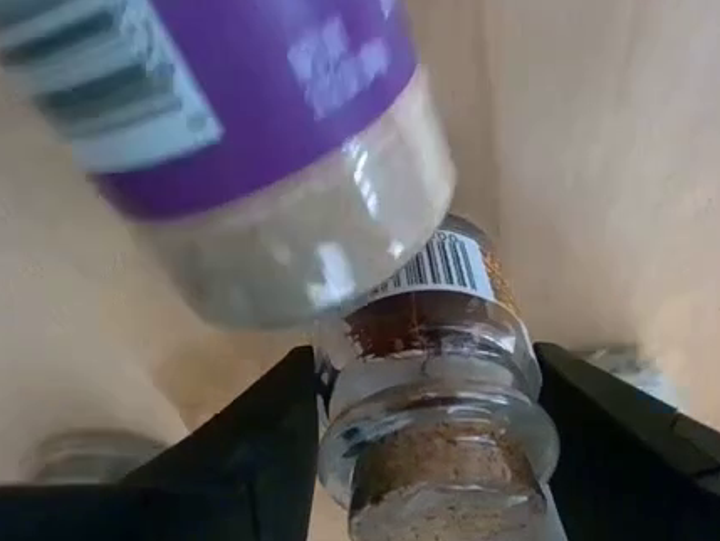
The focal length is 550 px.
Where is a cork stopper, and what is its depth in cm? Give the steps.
Location: (447, 504)
Edge pixels: (353, 493), (541, 493)
Size in pixels = 541 − 353 = 188 px
Actual size ≈ 2.7 cm
Depth = focal length × actual size ÷ size in pixels = 550 × 2.7 ÷ 188 = 7.9 cm
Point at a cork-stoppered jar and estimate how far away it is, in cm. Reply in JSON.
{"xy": [440, 439], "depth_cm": 7.6}
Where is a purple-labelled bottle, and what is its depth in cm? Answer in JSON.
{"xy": [230, 94], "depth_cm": 5.4}
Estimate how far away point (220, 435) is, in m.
0.070
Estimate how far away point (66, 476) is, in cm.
15.5
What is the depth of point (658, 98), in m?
0.106
